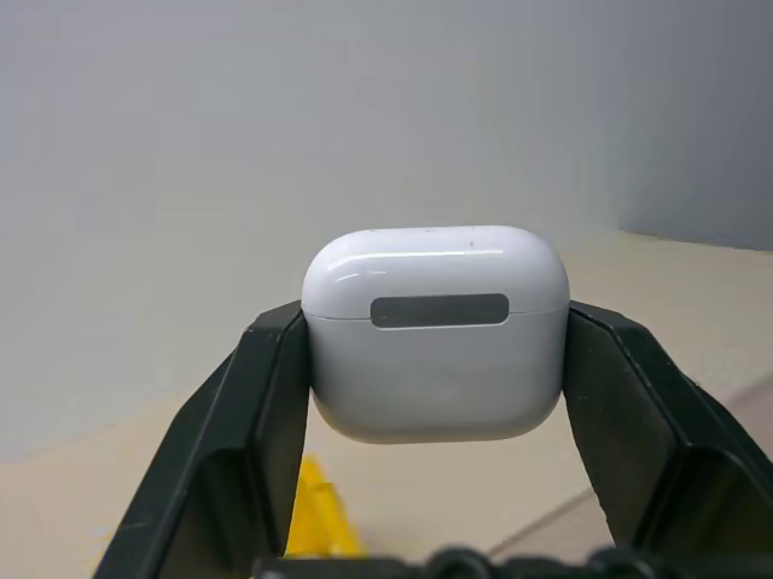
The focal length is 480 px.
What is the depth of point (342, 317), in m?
0.085
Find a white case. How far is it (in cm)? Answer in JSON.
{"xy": [436, 349], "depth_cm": 8.5}
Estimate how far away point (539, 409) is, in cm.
8.8
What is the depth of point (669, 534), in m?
0.065
